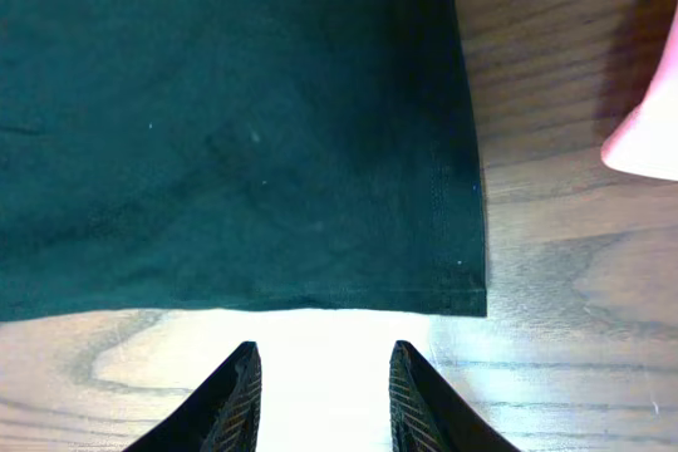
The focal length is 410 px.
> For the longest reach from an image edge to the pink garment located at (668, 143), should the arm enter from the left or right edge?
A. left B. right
A. left
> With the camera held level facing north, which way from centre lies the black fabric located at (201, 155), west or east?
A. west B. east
A. west
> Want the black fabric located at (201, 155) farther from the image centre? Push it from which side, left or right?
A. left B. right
B. right
